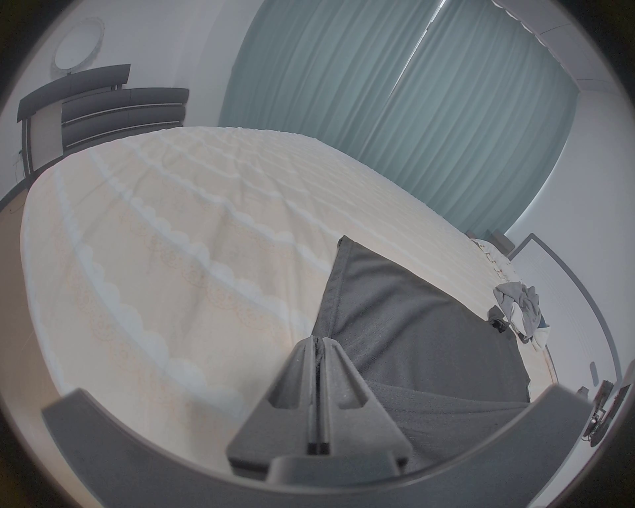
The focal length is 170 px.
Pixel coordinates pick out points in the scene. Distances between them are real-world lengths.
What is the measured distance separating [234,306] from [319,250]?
120mm

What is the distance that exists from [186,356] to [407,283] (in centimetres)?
25.4

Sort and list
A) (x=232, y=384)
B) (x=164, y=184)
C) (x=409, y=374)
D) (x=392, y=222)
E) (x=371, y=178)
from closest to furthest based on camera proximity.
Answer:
(x=232, y=384) < (x=409, y=374) < (x=164, y=184) < (x=392, y=222) < (x=371, y=178)

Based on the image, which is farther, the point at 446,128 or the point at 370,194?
the point at 446,128

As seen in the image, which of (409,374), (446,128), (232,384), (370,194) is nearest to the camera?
(232,384)

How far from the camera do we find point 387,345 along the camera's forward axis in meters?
0.14

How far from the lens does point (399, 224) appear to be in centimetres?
42.5

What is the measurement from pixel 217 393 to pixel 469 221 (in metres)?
1.95

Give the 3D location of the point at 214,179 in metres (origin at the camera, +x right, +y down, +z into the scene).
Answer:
(-0.157, -0.116, 0.227)

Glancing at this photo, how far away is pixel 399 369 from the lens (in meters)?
0.12

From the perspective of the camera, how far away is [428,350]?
153mm

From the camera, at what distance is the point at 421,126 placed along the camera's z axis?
103.0 cm

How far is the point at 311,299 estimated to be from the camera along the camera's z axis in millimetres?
155

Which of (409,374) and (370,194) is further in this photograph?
(370,194)

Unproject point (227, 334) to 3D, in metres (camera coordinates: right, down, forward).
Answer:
(-0.062, 0.056, 0.105)

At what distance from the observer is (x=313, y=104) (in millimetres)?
1201

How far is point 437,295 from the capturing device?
234 mm

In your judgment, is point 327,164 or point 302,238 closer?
point 302,238

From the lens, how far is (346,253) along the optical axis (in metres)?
0.21

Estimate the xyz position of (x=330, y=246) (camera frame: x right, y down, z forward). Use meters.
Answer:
(0.019, -0.010, 0.226)

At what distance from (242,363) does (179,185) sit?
0.23 m

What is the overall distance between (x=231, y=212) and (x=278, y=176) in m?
0.17

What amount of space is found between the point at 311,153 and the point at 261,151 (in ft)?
0.94
